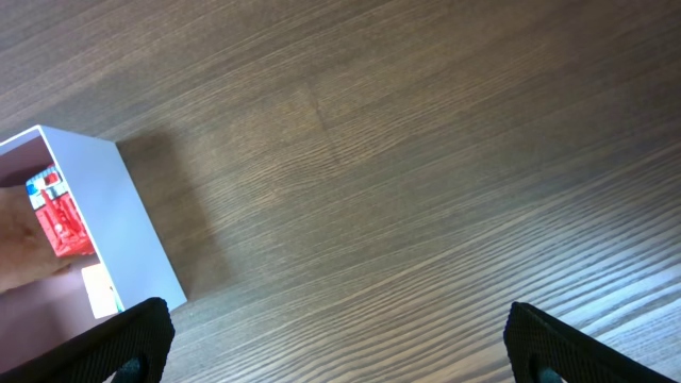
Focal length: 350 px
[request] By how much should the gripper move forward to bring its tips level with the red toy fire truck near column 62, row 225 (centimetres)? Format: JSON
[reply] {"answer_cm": 18.8}
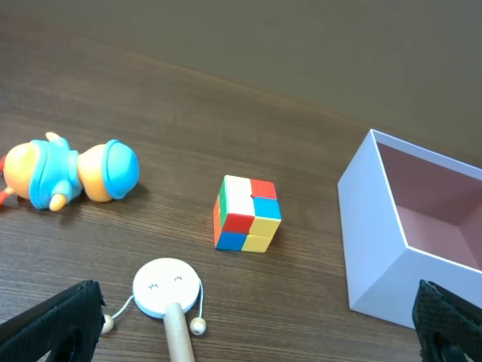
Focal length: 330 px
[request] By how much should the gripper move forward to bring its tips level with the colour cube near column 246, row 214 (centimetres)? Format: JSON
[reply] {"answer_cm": 16.8}
